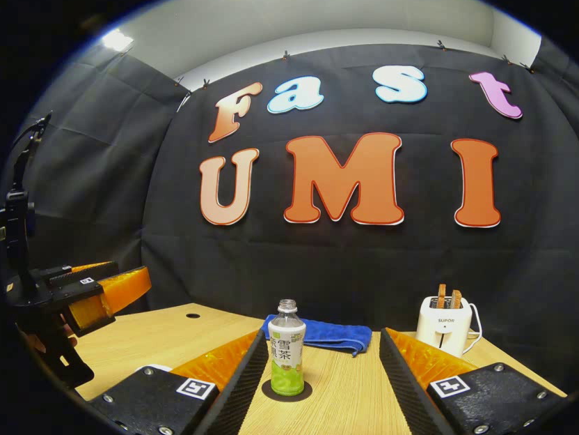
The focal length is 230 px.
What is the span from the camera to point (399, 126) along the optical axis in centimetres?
62.7

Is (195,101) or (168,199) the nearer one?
(168,199)

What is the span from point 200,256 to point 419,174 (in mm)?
877

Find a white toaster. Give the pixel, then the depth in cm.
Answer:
(445,322), 32.1 cm

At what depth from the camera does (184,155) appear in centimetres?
104.0

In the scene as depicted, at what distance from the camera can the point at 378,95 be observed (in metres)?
0.70

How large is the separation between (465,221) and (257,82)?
1.23m

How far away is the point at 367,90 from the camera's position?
72.8cm

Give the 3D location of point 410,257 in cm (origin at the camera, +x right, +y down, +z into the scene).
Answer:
(33.9, 12.4, 55.1)

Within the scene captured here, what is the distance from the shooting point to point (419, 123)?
0.60 m

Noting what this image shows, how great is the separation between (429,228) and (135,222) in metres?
1.23

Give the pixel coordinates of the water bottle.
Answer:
(287, 359)

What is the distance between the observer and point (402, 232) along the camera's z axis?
0.57m

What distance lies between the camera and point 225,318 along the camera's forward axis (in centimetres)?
73.1

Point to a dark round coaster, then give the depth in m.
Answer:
(300, 397), 0.280 m

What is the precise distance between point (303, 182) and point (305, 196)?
2.12 inches

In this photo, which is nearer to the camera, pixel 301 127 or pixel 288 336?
pixel 288 336

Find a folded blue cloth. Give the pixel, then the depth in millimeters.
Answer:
(325, 333), 559 millimeters

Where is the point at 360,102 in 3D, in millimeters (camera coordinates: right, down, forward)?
(251, -504, 721)

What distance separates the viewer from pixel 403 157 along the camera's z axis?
59.9 cm

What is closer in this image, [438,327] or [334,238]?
[438,327]
